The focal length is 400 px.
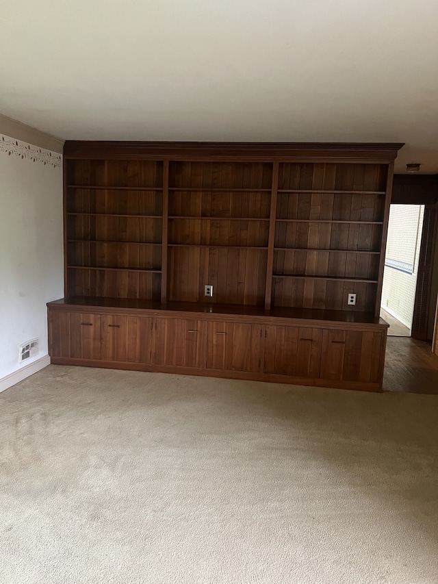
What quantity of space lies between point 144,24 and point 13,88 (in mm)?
1349

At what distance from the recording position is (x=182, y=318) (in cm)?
407

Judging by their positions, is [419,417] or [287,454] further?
[419,417]

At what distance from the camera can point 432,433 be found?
3.12 metres

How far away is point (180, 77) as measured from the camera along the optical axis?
233 centimetres

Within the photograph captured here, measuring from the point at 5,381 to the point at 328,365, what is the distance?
3.03 m

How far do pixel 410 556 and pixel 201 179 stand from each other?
3.76 meters

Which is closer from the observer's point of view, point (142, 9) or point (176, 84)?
point (142, 9)

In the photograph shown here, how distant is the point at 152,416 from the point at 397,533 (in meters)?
1.88

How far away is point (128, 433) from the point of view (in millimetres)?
2926

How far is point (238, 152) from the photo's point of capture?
4.11m

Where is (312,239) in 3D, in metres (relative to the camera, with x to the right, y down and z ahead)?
(1.03, -0.57, 4.38)

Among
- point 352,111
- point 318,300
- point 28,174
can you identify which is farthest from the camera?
point 318,300

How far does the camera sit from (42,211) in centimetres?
404

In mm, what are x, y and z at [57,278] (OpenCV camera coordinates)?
(-1789, -152, 4426)

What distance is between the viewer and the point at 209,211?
14.7ft

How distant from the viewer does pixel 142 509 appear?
2127mm

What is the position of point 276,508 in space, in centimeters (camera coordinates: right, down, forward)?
(32, 118, 218)

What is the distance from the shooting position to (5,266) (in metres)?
3.53

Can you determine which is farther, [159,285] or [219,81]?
[159,285]

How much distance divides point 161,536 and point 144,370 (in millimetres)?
2344

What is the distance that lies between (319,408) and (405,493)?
1174mm

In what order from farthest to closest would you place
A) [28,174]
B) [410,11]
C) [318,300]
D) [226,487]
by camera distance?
1. [318,300]
2. [28,174]
3. [226,487]
4. [410,11]
